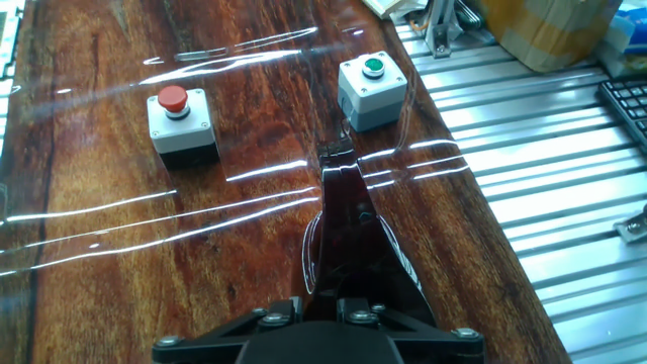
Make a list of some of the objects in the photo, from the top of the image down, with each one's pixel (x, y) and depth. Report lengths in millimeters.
metal bracket: [441, 33], 749 mm
cardboard box: [546, 35], 679 mm
red emergency stop button: [174, 99], 544 mm

